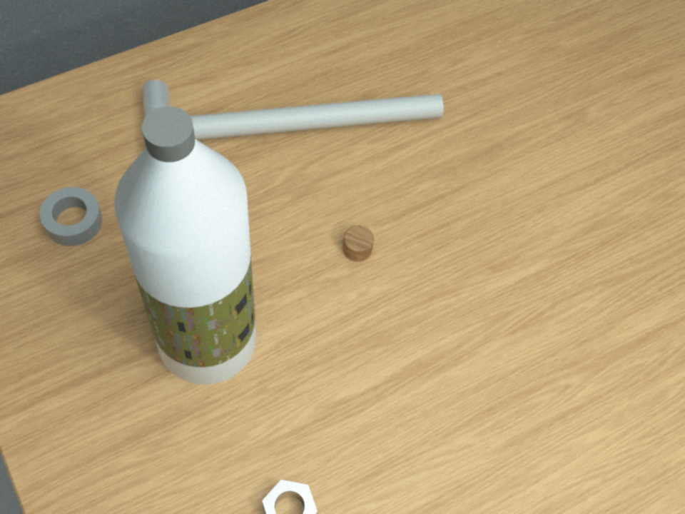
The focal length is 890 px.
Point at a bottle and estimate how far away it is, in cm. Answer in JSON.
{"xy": [190, 249], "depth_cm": 57.4}
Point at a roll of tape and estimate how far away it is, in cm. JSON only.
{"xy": [65, 203], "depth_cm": 84.7}
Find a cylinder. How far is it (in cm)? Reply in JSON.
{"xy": [357, 243], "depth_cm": 83.0}
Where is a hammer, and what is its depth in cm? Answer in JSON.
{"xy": [299, 114], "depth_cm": 89.6}
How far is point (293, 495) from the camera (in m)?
0.731
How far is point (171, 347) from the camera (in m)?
0.719
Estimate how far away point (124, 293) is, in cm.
81.6
